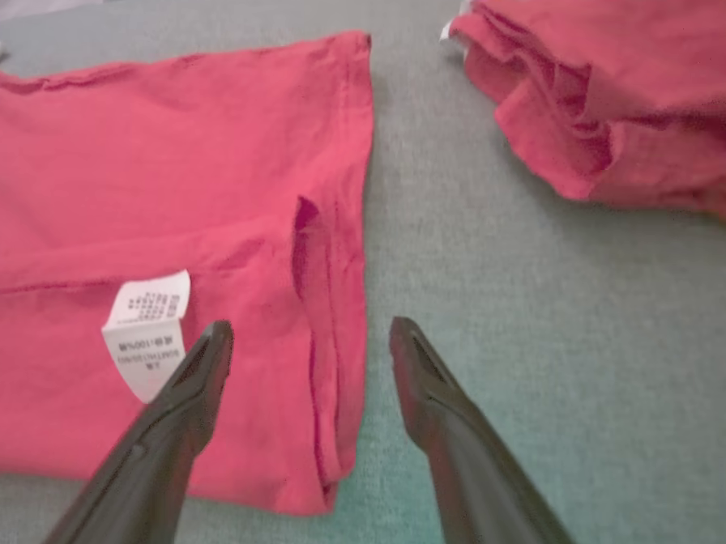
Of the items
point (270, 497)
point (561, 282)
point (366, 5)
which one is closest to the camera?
point (270, 497)

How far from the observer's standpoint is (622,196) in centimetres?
15.6

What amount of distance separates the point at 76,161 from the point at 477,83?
212mm

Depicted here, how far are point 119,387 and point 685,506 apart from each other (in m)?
0.191

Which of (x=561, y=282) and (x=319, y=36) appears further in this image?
(x=319, y=36)

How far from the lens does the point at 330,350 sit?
0.140 meters

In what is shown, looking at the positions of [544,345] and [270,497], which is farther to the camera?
[544,345]

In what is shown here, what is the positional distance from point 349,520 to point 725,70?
0.234 metres

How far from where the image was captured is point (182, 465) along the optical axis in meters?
0.066

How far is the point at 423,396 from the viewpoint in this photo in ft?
0.271

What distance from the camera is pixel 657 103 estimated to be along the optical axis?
5.76 inches

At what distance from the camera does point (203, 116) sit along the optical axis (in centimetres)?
20.9

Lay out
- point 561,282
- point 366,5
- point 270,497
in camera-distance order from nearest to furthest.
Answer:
point 270,497
point 561,282
point 366,5

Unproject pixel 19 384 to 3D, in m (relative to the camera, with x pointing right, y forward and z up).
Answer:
(-0.135, 0.136, -0.044)

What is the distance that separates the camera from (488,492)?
0.205 feet

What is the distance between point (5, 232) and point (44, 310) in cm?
5.8

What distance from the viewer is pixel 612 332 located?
6.05 inches

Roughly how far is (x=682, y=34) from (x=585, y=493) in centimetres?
19.9

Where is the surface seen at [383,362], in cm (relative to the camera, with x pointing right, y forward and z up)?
(0.7, 14.5, -3.3)

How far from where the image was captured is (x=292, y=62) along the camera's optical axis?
221mm

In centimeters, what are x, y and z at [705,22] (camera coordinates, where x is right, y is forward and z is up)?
(15.3, 19.9, 11.2)

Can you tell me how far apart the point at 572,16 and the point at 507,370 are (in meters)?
0.151

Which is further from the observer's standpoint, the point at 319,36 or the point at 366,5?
the point at 366,5
